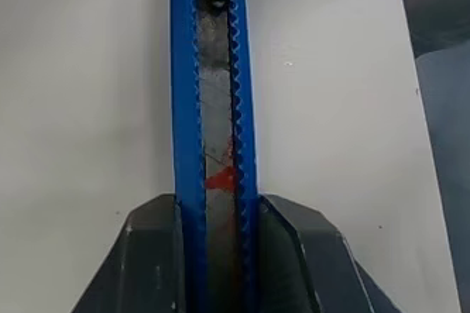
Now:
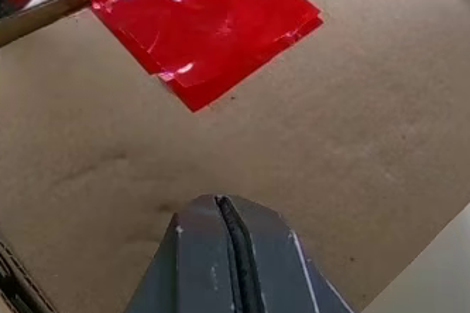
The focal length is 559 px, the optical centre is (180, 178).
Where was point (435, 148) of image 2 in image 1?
out of view
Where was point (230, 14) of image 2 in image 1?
out of view
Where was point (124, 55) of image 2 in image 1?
out of view
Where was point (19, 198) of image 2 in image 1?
out of view
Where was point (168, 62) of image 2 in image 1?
out of view
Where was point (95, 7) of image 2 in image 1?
out of view
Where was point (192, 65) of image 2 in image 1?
out of view
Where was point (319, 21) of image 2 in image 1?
out of view
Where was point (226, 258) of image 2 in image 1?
on the gripper
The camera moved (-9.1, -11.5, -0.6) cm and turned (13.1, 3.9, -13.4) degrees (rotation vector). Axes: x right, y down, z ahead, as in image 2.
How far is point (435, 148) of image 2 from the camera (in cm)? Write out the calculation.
In image 1: out of view, so can't triangulate
Estimated depth ≈ 12.1 cm
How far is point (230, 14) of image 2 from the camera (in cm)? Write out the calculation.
In image 1: out of view, so can't triangulate
Estimated depth ≈ 13.1 cm
